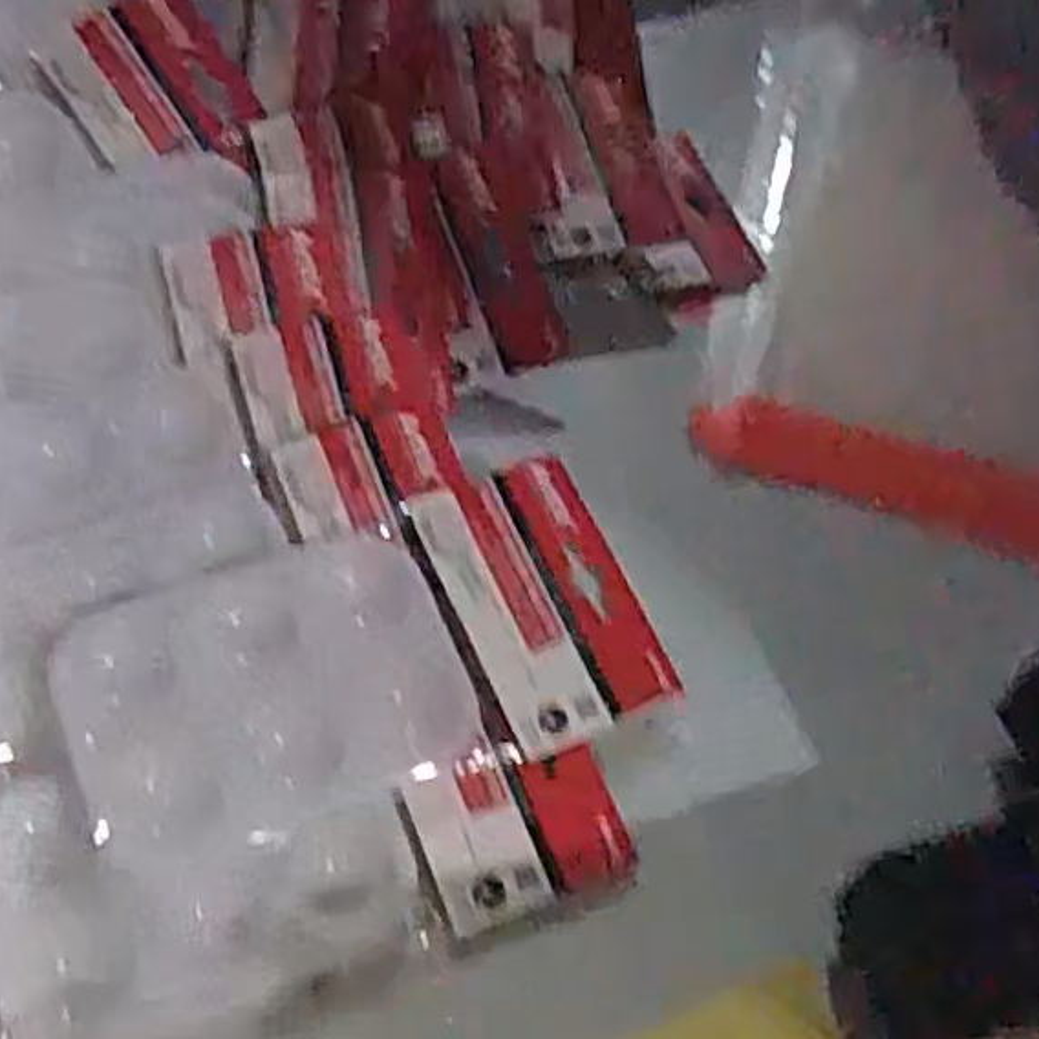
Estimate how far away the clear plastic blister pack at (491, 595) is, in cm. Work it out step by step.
Opposite edges: (294, 444), (481, 813)
Real span ≈ 13.7 cm
Span in the image = √((481 − 294)² + (813 − 444)²) = 414 px
Focal length ≈ 1190 px
Distance = focal length × real span ÷ span in the image = 1190 × 13.7 ÷ 414 = 39.4 cm
